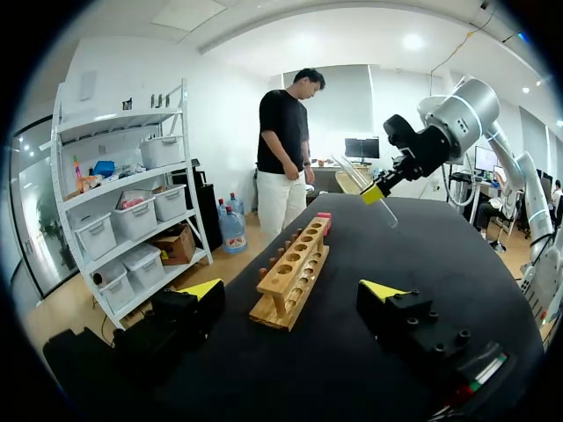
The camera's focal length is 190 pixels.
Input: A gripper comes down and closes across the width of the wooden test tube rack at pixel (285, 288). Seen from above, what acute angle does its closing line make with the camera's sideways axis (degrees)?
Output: 28°
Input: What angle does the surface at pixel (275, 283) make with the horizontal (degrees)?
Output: 2°
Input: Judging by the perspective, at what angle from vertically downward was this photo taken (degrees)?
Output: 71°
